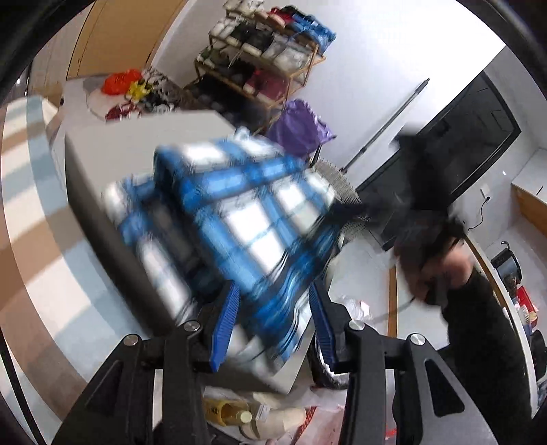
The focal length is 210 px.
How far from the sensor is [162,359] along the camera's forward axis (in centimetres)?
6.6

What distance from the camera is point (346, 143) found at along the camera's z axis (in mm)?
1185

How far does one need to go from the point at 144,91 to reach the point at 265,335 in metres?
1.691

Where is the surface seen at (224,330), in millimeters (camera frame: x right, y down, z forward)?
(-22, 45, 88)

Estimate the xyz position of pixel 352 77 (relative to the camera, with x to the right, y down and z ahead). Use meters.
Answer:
(0.476, -0.919, 0.972)

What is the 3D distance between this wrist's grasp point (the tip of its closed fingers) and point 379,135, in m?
1.311

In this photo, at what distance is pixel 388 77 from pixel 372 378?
1439 mm

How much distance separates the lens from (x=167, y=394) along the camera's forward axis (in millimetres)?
44

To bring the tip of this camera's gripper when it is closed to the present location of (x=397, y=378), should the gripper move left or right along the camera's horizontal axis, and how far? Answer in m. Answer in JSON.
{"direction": "right", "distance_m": 0.050}

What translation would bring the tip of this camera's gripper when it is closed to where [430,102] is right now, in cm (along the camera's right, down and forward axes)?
(97.7, -83.3, 73.4)

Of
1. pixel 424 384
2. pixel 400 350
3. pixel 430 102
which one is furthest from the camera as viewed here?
pixel 430 102

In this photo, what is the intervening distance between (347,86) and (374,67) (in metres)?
0.234

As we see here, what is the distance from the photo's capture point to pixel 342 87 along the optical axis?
1026 mm

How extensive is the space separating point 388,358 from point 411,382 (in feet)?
0.055

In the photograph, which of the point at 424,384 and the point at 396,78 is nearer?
the point at 424,384

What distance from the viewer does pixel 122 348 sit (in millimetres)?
60

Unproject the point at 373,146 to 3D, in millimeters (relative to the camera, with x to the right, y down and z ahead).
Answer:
(617, -524, 1140)

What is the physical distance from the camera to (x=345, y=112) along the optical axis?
109.5cm

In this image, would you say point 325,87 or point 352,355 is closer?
point 352,355

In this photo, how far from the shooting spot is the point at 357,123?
1.104 metres

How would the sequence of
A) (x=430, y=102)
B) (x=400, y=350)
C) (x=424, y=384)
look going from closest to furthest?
(x=424, y=384) < (x=400, y=350) < (x=430, y=102)

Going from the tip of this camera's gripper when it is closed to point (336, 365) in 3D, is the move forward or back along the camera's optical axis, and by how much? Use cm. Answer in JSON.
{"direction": "back", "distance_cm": 6.4}

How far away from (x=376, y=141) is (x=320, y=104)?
40.8 cm

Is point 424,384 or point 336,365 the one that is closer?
point 424,384

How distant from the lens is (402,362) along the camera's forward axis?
0.204ft

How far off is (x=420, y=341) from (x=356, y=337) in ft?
0.096

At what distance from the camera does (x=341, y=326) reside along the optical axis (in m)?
0.082
